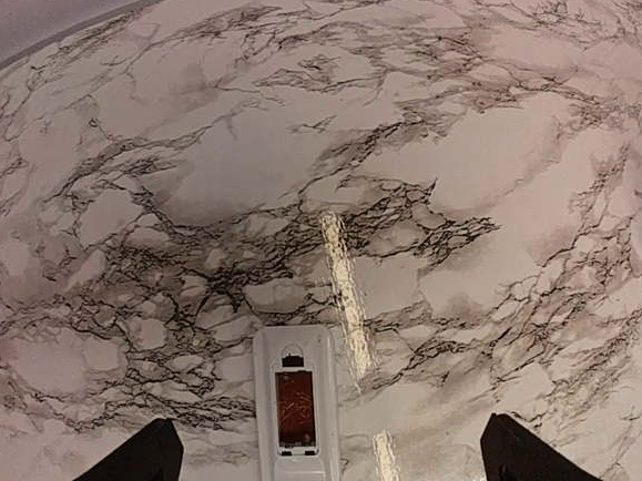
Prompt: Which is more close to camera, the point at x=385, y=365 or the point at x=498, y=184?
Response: the point at x=385, y=365

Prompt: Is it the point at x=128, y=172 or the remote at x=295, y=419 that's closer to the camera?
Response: the remote at x=295, y=419

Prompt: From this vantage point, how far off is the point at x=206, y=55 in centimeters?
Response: approximately 29.6 cm

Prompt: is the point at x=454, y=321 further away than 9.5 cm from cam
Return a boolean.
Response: true

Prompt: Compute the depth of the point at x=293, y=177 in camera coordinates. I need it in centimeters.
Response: approximately 26.2 cm

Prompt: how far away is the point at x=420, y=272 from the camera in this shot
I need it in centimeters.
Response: approximately 24.4 cm

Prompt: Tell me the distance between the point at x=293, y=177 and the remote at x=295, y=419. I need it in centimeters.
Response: approximately 16.0 cm

